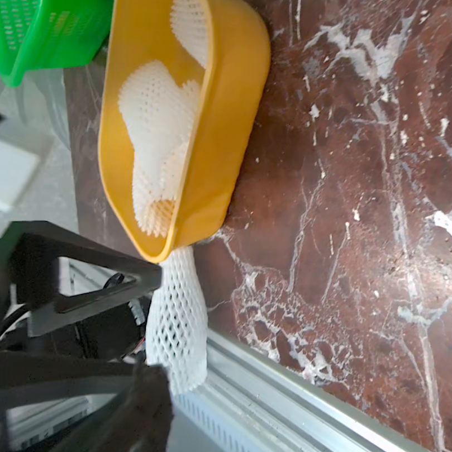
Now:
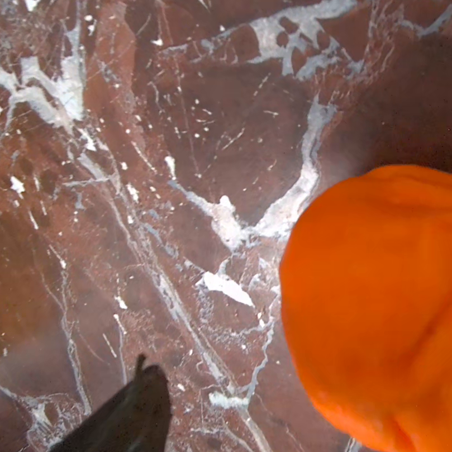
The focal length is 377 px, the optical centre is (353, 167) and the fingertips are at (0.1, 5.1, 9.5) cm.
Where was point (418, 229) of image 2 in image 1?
out of view
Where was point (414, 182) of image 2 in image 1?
out of view
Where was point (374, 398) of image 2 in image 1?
out of view
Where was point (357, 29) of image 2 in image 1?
out of view
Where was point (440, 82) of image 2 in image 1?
out of view
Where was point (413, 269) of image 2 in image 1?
out of view
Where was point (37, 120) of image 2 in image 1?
[351, 71]
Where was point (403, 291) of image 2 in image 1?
out of view
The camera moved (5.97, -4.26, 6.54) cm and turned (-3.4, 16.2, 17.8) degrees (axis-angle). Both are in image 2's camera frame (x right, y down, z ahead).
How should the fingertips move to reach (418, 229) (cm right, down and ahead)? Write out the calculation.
In image 1: out of view, so can't triangulate
Depth: about 8.7 cm
Right of the camera = (x - centre x) * depth / focal length = (418 - 353) * 8.7 / 377 = 1.5 cm
Down from the camera = (y - centre y) * depth / focal length = (229 - 167) * 8.7 / 377 = 1.4 cm
Offset = (right, down, depth) - fingertips = (1.5, 1.4, 8.7) - (0.1, 5.1, 9.5) = (1.4, -3.7, -0.8) cm
Is that point where the fingertips would close? no
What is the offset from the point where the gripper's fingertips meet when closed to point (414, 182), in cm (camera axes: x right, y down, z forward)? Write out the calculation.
In image 1: out of view, so can't triangulate
Depth: about 10.3 cm
Right of the camera = (x - centre x) * depth / focal length = (414 - 353) * 10.3 / 377 = 1.7 cm
Down from the camera = (y - centre y) * depth / focal length = (182 - 167) * 10.3 / 377 = 0.4 cm
Offset = (right, down, depth) - fingertips = (1.7, 0.4, 10.3) - (0.1, 5.1, 9.5) = (1.6, -4.7, 0.8) cm
Is that point where the fingertips would close? no
